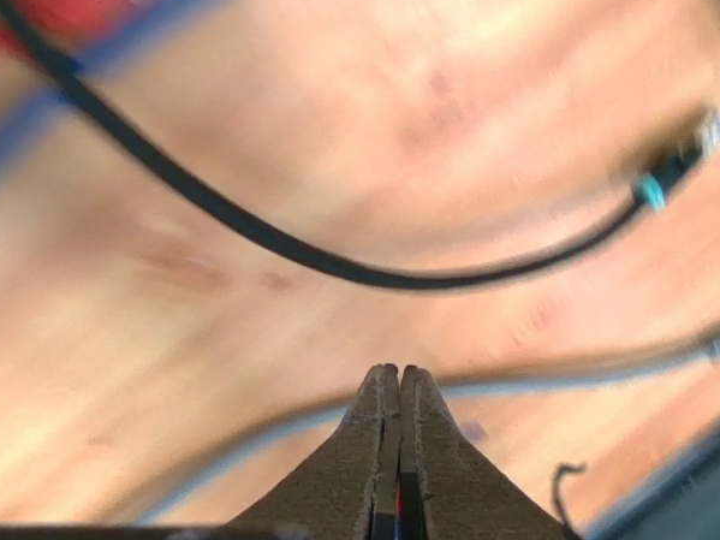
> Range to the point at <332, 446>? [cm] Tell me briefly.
Looks like 10.1 cm.
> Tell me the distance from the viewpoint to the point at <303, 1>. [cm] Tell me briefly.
Looks like 19.7 cm.
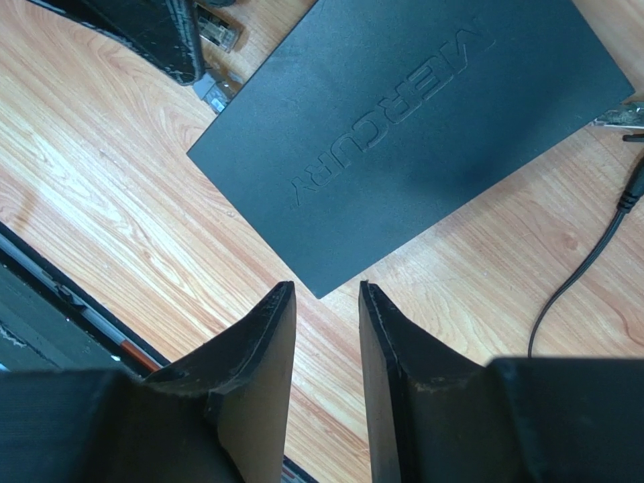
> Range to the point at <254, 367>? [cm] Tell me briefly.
Looks like 7.6 cm.
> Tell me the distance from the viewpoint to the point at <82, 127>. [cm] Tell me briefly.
Looks like 25.7 cm.
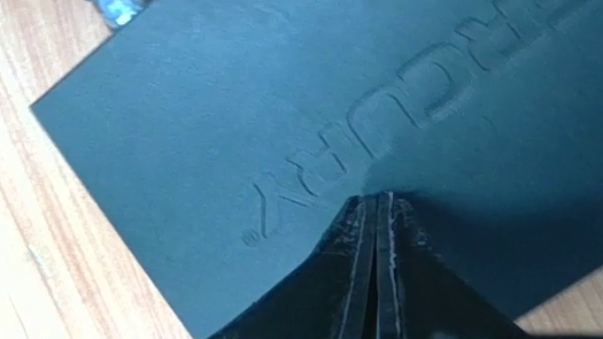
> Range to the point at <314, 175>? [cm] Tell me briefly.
Looks like 15.8 cm.
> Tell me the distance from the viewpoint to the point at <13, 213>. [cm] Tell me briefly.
Looks like 21.1 cm.
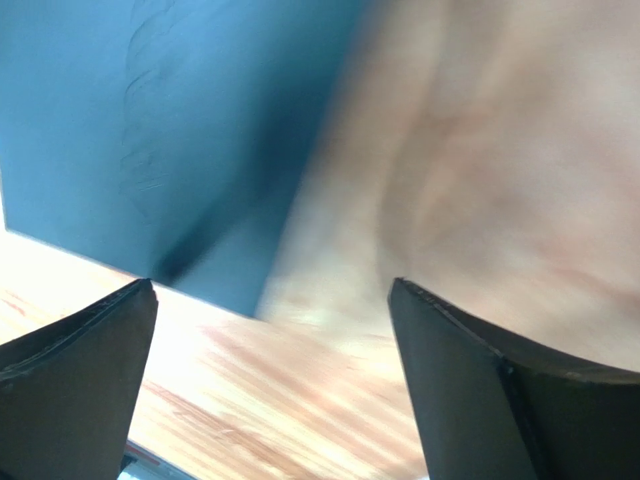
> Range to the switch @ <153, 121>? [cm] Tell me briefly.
Looks like 11.9 cm.
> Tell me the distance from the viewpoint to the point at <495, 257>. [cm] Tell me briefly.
Looks like 15.9 cm.
